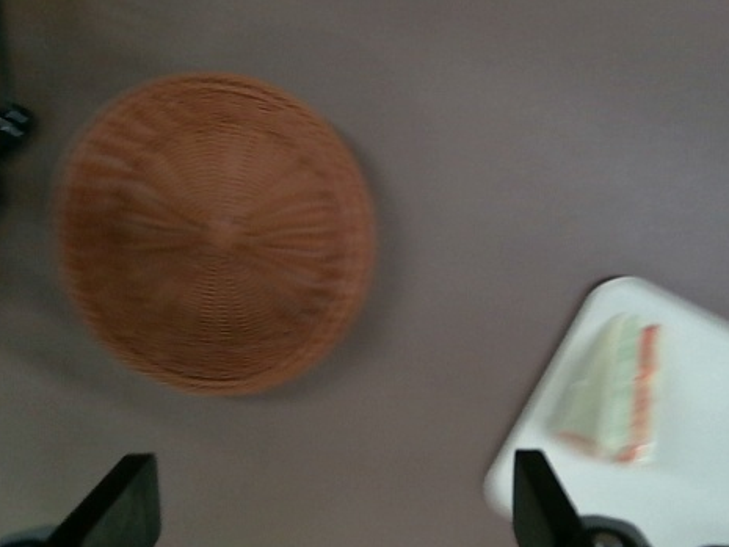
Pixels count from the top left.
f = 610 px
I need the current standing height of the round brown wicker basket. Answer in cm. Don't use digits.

six centimetres

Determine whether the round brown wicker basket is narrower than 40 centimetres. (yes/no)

yes

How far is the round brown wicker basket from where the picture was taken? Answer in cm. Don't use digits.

fifty-nine centimetres

